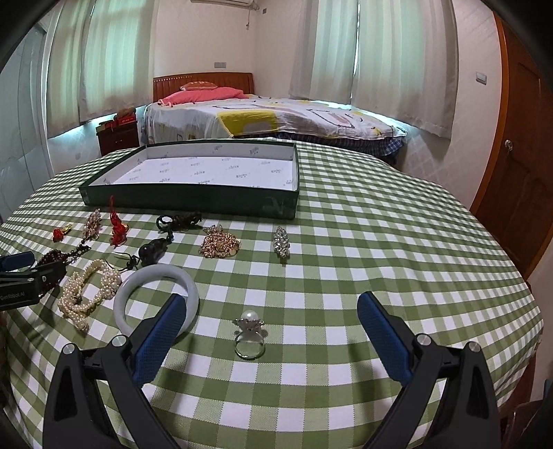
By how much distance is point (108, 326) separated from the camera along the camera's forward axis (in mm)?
113

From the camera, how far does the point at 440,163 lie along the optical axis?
112.5 centimetres

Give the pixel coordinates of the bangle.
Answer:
(155, 298)

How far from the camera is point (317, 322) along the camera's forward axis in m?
0.135

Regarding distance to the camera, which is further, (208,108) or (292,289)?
(208,108)

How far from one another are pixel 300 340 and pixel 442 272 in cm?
18.0

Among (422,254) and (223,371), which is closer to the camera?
(223,371)

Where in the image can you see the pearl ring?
(249,336)

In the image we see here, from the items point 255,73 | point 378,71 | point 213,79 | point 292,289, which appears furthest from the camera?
point 255,73

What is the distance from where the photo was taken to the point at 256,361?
0.367 feet

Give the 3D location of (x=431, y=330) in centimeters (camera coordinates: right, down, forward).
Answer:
(13.1, 7.6, 12.2)

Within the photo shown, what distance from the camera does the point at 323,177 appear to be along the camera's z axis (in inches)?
13.31

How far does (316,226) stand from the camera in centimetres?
22.5

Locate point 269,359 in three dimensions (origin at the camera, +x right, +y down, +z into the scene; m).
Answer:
(-0.001, 0.074, 0.113)

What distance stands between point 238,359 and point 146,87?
2683mm

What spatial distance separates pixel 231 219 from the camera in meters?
0.226

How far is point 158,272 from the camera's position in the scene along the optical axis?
0.509 feet

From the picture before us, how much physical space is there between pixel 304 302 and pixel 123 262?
0.167 meters

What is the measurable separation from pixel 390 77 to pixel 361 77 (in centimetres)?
28.0
